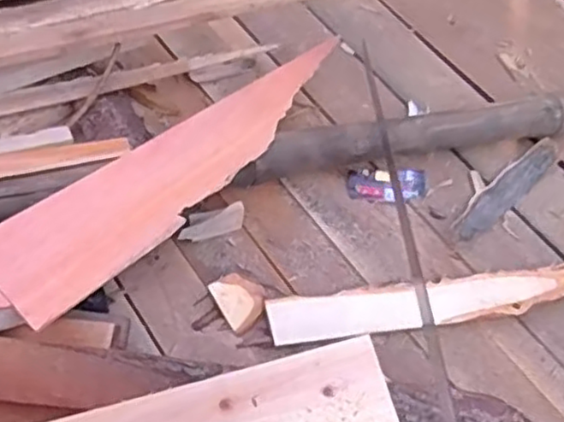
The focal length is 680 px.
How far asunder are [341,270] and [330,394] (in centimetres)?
27.7

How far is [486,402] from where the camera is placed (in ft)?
2.411

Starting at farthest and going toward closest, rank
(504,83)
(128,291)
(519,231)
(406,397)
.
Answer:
(504,83) > (519,231) > (128,291) > (406,397)

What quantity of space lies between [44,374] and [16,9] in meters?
0.523

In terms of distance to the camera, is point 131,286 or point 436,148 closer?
point 131,286

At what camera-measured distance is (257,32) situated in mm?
1125

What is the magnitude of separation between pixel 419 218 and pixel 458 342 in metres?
0.194

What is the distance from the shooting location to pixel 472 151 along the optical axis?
3.393 feet

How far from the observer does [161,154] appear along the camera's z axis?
0.860m

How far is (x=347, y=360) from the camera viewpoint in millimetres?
669

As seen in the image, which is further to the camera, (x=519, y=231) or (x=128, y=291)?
(x=519, y=231)

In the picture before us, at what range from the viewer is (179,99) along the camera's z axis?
1044 millimetres

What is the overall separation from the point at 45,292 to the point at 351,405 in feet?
1.108

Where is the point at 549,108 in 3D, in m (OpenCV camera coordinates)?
(0.396, -0.151, 1.012)

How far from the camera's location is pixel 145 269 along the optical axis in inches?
34.46

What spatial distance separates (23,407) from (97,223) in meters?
0.216

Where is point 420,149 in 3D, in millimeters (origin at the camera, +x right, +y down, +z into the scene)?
(199, -89, 977)

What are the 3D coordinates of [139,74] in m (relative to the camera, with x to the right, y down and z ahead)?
(-0.209, -0.199, 0.984)

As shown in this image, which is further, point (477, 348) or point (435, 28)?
point (435, 28)

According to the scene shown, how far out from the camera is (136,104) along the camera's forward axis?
1.007 metres

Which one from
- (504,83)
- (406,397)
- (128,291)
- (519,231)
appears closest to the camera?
(406,397)

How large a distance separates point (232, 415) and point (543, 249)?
1.779 ft

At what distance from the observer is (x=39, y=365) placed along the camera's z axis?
26.80 inches
